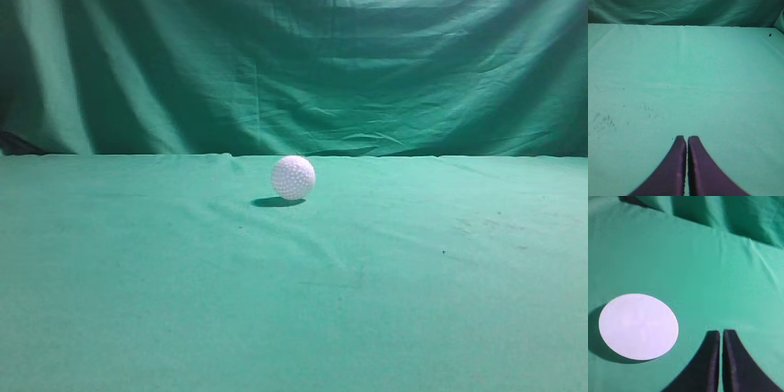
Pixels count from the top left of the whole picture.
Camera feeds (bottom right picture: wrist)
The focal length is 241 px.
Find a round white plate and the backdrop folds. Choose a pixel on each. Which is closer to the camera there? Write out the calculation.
Round white plate: at (638, 325), depth ≈ 36.7 cm
Backdrop folds: at (767, 209), depth ≈ 69.9 cm
Compare the depths: 36.7 < 69.9
Closer to the camera: round white plate
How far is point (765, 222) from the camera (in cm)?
72.2
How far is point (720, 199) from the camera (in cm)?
68.1
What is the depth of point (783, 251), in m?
0.737
